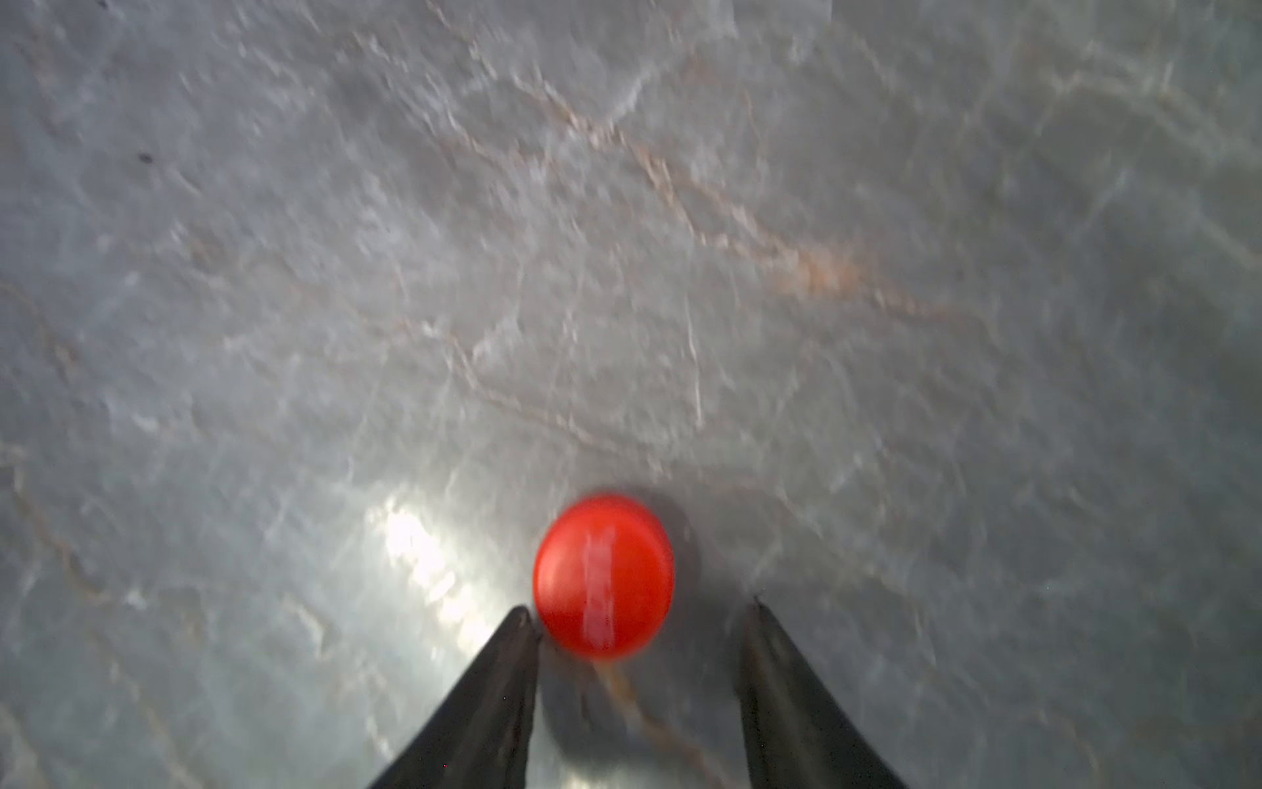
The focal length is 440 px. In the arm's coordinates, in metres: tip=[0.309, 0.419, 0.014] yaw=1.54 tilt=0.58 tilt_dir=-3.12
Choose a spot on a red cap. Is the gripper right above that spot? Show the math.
Red cap: pixel (607, 557)
Spot straight below the gripper: (637, 636)
Error right in the picture ≈ -0.006 m
Error up in the picture ≈ 0.017 m
Picture right, in the arm's axes = (cos(yaw), sin(yaw)) = (cos(1.54), sin(1.54)) = (0.031, 1.000)
Picture up, in the arm's axes = (-sin(yaw), cos(yaw)) = (-1.000, 0.031)
Move = error right * picture right + error up * picture up = -0.006 * (0.031, 1.000) + 0.017 * (-1.000, 0.031) = (-0.017, -0.005) m
Target = tip + move = (0.309, 0.419) + (-0.017, -0.005) = (0.292, 0.414) m
Length of the move = sqrt((-0.017)^2 + (-0.005)^2) = 0.018 m
Lined up (within 0.02 m)? 0.018 < 0.02, so yes
